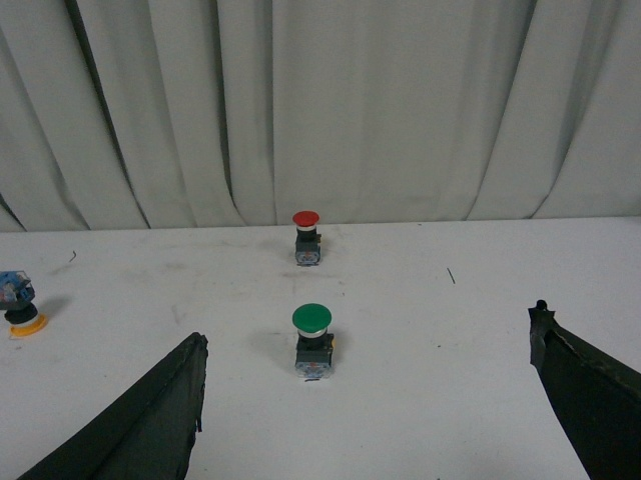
From this vantage point, how far off is the green-capped switch at (311, 341)?
[A] 17.6 centimetres
[B] 38.3 centimetres
-> B
How far away does the spot at pixel (34, 54) sit from the point where this was shot?
[A] 53.2 centimetres
[B] 115.0 centimetres
-> A
The spot at pixel (375, 171) is how far from the camera?
[A] 44.4 centimetres
[B] 63.2 centimetres
[C] 31.2 centimetres
-> B
Say the depth of the spot at pixel (581, 429).
[A] 8.4 centimetres
[B] 1.9 centimetres
[C] 4.0 centimetres
[D] 0.9 centimetres
-> A
Distance from camera to the spot at pixel (392, 166): does it exceed 34 centimetres?
[A] Yes
[B] No
-> A
Quick one: depth of the spot at pixel (418, 157)?
[A] 38.0 centimetres
[B] 162.9 centimetres
[C] 100.3 centimetres
[D] 61.7 centimetres
-> D
